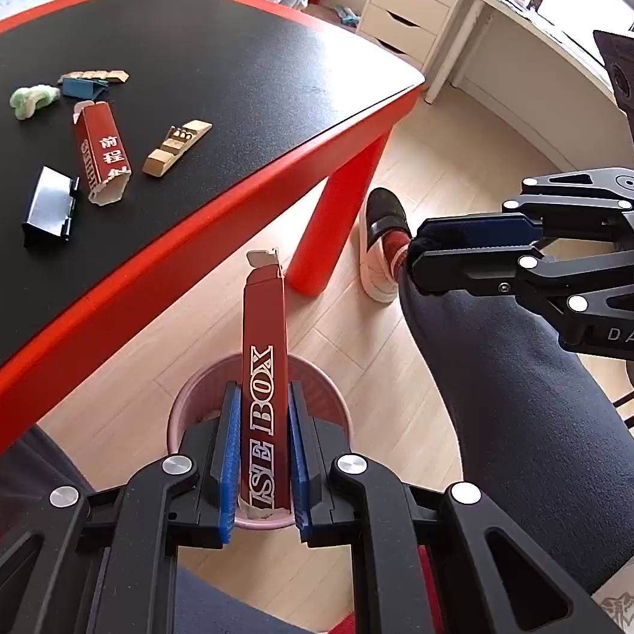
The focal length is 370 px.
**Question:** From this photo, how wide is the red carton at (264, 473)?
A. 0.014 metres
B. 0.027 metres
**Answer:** A. 0.014 metres

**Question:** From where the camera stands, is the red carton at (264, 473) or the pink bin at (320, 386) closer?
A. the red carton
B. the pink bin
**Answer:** A. the red carton

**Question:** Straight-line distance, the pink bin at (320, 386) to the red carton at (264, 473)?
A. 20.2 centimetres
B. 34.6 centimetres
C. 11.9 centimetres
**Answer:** B. 34.6 centimetres

